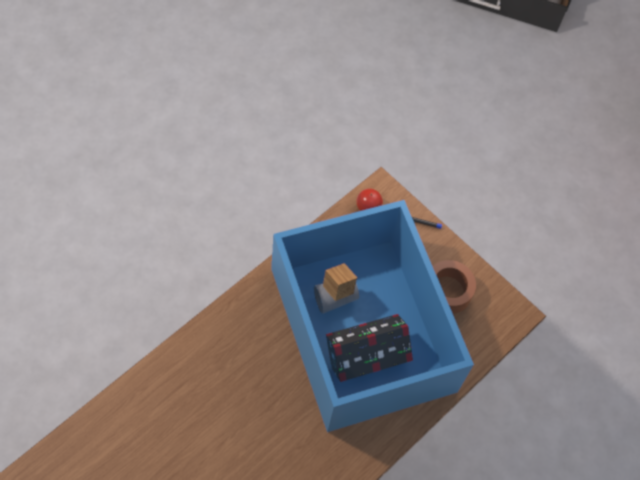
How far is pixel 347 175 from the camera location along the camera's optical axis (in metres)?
3.254

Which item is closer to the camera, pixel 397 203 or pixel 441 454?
pixel 397 203

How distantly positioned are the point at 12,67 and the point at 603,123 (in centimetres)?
202.5

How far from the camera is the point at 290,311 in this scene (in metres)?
2.158

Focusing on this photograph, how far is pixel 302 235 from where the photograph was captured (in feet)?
7.012

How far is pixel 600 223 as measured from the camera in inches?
127.41

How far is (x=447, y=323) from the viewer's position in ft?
6.764

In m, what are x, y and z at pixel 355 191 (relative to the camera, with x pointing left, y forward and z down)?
(-0.085, 2.377, -0.116)

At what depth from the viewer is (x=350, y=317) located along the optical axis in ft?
7.286

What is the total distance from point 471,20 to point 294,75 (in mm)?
696

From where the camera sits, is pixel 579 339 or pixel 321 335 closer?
pixel 321 335

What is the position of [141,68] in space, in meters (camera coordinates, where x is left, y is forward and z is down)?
(0.610, 3.396, -0.586)

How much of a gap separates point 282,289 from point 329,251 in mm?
149

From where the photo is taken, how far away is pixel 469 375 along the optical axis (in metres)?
2.179

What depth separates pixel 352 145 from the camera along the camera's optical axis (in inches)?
130.32

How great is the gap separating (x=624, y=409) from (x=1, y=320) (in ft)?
6.107

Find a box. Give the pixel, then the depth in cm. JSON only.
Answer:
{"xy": [369, 347], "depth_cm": 209.6}

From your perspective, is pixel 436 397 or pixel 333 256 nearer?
pixel 436 397
